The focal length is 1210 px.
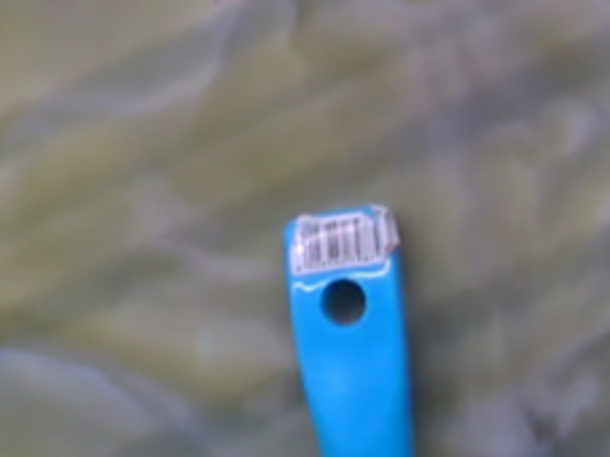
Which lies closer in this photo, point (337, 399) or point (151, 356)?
point (337, 399)

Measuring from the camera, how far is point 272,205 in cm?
27.0

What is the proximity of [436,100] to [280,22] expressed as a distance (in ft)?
0.126

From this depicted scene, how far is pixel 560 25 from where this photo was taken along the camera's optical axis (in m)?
0.261

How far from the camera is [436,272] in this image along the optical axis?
0.269m

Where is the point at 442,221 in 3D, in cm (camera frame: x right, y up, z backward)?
(3.0, 0.1, -26.7)

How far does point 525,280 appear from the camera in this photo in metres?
0.267

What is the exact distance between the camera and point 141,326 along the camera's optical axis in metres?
0.276

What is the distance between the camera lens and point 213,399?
0.905 ft

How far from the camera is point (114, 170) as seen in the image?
272 mm

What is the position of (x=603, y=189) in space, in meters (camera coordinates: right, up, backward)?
(0.066, 0.008, -0.264)

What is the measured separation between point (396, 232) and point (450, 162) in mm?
21

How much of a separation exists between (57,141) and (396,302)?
0.084m

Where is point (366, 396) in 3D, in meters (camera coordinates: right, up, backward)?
(0.013, -0.035, -0.254)

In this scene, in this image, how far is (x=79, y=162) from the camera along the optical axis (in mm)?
273

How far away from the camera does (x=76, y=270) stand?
27.5cm

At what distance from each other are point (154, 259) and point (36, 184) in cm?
3.1

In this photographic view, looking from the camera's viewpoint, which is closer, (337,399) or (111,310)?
(337,399)

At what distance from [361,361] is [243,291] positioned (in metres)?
0.034
